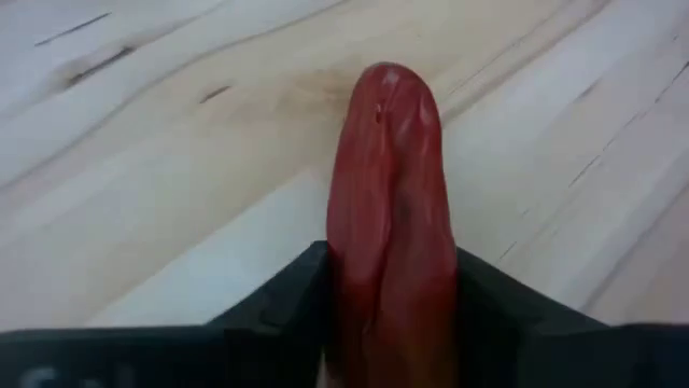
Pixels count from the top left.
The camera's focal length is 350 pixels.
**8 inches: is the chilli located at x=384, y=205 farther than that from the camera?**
no

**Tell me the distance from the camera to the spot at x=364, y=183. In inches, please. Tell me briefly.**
I'd say 3.5 inches.

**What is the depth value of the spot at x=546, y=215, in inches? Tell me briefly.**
Maybe 5.0 inches.

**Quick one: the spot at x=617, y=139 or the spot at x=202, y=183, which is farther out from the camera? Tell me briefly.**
The spot at x=617, y=139 is further away.

